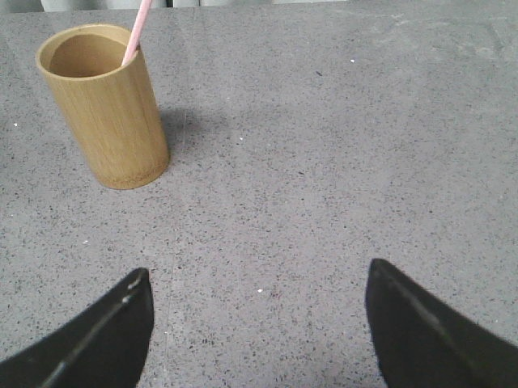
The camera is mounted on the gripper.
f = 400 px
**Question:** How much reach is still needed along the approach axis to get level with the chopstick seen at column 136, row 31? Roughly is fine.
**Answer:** 0.23 m

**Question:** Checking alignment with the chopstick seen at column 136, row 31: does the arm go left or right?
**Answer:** left

